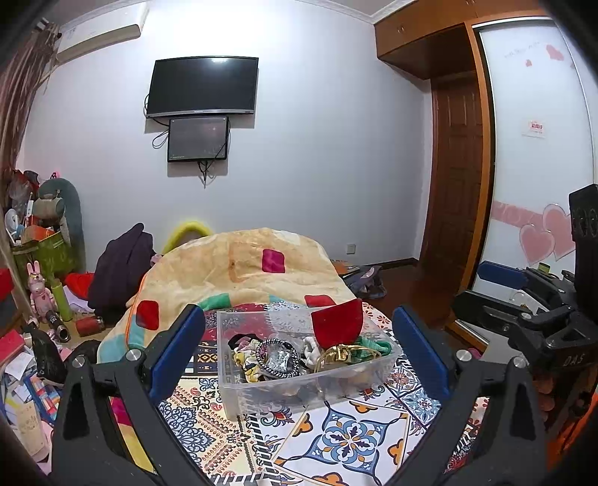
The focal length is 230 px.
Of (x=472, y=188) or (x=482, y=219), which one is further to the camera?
(x=472, y=188)

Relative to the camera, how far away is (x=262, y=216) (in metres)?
1.62

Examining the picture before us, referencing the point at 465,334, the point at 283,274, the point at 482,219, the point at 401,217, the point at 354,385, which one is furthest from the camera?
the point at 401,217

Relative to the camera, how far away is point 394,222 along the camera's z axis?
6.852 ft

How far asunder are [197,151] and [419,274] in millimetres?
2234

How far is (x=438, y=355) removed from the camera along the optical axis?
7.0 cm

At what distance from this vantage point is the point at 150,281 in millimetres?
648

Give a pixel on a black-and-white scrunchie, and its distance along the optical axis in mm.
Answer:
[279,355], 285 mm

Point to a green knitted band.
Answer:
(374,346)

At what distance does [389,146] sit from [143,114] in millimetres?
1986

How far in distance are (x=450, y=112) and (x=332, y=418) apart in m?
2.46

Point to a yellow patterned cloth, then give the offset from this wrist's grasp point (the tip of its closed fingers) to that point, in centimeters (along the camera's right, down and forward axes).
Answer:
(249, 363), offset (-6.8, 13.1, 14.5)

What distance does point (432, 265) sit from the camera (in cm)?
205.9

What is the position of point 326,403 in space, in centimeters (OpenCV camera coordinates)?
(3.9, 23.3, 26.9)

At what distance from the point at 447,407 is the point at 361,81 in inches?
83.71

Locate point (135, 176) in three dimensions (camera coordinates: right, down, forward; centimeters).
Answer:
(-110.5, -43.5, 121.0)

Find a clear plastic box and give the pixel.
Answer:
(239, 393)

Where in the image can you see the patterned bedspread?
[348, 437]

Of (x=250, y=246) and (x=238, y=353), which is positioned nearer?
(x=238, y=353)

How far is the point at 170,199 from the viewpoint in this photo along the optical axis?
1.35 m

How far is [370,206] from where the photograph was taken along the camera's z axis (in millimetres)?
1933

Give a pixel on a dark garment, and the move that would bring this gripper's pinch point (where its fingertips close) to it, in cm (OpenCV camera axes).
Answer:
(120,269), offset (-63.9, 6.6, 50.0)

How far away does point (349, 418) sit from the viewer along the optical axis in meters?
0.24
